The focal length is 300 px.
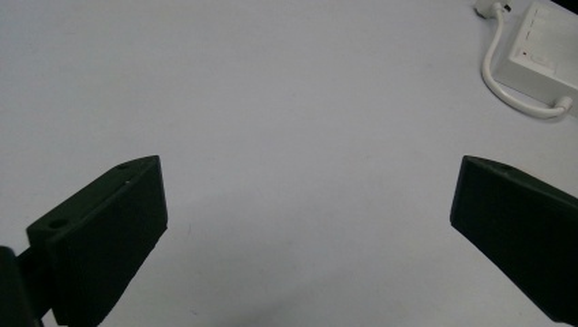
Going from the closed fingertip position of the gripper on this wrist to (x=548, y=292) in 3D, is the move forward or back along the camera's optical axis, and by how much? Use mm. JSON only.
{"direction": "back", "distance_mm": 44}

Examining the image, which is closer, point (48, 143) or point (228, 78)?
point (48, 143)

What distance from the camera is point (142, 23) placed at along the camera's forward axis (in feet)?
0.869

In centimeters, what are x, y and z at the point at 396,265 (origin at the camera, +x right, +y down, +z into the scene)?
(6.0, 5.7, 16.6)

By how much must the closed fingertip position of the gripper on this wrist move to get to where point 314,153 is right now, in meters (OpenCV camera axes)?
(0.007, -0.009, 0.094)

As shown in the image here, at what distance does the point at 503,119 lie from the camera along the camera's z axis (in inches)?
10.48

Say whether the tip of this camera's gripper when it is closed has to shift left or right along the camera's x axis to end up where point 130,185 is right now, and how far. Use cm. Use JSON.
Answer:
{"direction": "left", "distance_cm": 4.9}

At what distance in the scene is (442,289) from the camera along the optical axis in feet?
0.533

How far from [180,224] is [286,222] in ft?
0.193

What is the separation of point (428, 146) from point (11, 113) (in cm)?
28.6

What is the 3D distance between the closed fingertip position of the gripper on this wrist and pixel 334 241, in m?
0.073

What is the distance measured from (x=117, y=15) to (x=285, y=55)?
0.156 meters

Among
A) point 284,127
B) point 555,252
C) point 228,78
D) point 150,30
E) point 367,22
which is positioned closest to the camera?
point 555,252

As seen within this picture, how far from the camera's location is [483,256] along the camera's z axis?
178 mm

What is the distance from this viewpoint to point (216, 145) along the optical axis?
7.71 inches

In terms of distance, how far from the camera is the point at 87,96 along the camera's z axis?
20.3cm

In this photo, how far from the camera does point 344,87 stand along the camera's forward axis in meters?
0.255

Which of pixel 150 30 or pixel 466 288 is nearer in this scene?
pixel 466 288

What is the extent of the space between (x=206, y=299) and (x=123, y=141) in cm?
11.2

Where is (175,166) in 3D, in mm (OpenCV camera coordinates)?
(-70, 2, 181)

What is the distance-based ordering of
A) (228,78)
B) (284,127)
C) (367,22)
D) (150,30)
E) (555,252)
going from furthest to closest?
(367,22) > (150,30) > (228,78) > (284,127) > (555,252)

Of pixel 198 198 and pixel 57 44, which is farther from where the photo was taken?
pixel 57 44

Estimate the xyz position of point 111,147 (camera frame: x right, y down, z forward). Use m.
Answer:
(-0.110, -0.010, 0.182)

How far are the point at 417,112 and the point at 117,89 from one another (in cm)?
23.6

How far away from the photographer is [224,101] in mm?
221

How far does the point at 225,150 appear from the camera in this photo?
19.4 centimetres

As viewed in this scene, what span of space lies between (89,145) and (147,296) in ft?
0.335
